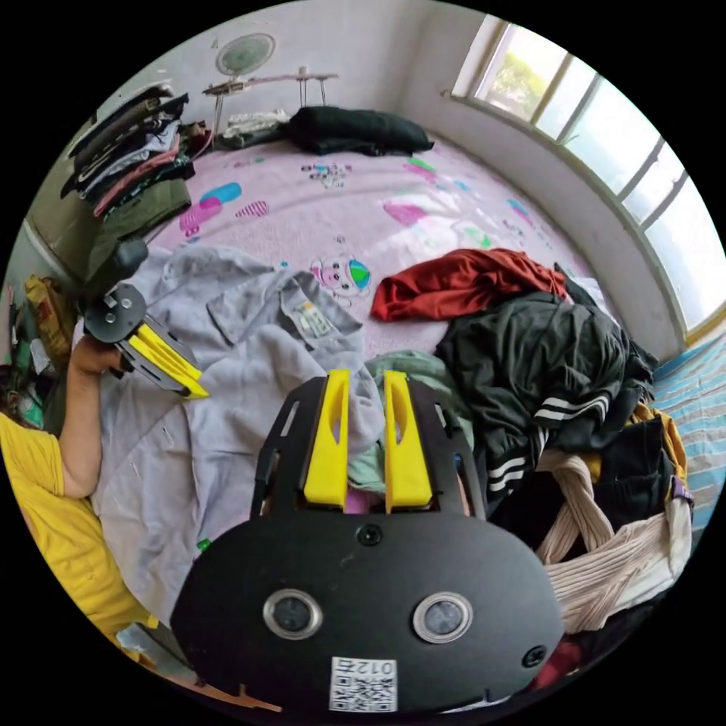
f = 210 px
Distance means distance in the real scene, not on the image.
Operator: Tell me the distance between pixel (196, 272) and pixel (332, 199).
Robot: Approximately 35.6 centimetres.
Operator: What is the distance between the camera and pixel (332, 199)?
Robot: Approximately 41.1 centimetres.
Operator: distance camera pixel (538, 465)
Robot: Approximately 24.6 centimetres.
